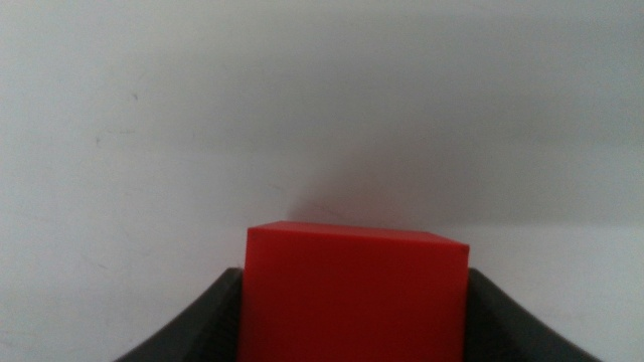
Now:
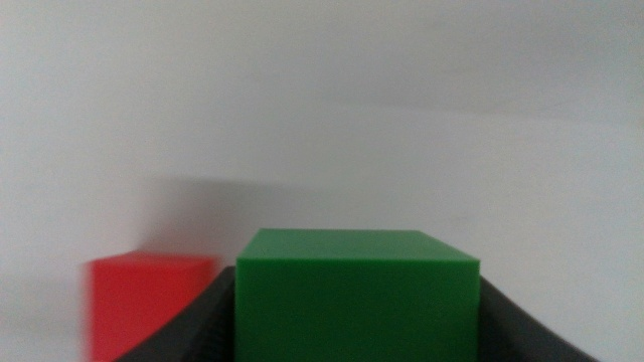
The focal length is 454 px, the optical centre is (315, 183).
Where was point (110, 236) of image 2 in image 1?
[250, 191]
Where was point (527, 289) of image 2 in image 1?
out of view
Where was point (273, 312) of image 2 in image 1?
moved
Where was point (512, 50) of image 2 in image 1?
out of view
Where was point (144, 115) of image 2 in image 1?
out of view
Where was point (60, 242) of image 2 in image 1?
[165, 206]
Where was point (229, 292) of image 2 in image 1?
on the gripper
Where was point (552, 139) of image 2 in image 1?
out of view
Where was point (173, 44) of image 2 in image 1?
out of view
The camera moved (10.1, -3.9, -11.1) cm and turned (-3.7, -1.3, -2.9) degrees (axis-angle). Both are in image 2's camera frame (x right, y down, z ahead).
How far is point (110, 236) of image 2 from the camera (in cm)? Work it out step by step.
Match in image 1: (250, 191)
Lens distortion: small
Without the rotation = (250, 191) rotated by (3.7, 1.3, 2.9) degrees = (261, 159)
Parallax in x = 261 - 110 = 151 px
Pixels from centre = 261 - 315 = -54 px
Depth = (focal length × move right - pixels from centre × move ahead) / parallax = (454 × 10.1 - (-54) × (-11.1)) / 151 = (4585.4 - 599.4) / 151 = 3986 / 151 = 26.4 cm
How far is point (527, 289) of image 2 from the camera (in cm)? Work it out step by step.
Match in image 1: out of view, so can't triangulate
Depth ≈ 25.8 cm
